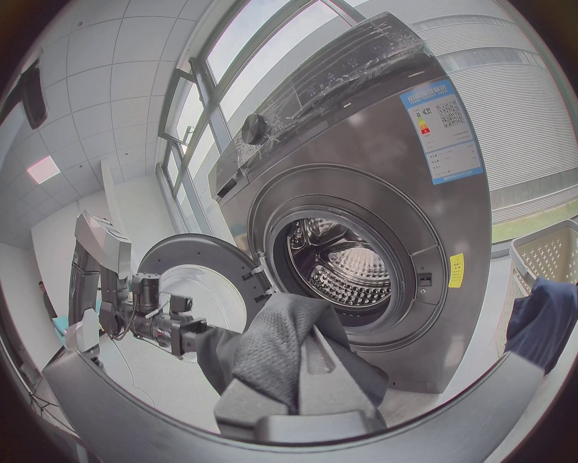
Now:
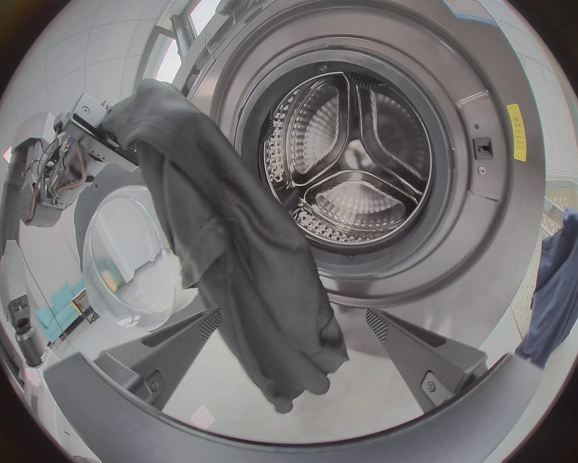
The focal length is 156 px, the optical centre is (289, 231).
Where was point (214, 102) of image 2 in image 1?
[251, 211]
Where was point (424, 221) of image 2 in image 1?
[386, 311]
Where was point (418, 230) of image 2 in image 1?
[382, 314]
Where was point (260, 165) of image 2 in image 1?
[285, 250]
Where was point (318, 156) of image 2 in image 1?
[329, 225]
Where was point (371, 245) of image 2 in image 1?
[362, 310]
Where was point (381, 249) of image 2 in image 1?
[367, 314]
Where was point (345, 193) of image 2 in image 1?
[351, 255]
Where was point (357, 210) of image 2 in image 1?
[361, 268]
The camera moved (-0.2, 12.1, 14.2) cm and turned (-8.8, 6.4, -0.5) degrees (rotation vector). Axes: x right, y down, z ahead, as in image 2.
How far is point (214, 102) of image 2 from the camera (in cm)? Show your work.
In image 1: (251, 211)
Lens distortion: too large to triangulate
Depth ≈ 21.0 cm
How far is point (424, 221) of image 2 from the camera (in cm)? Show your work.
In image 1: (386, 311)
Lens distortion: too large to triangulate
Depth ≈ 14.2 cm
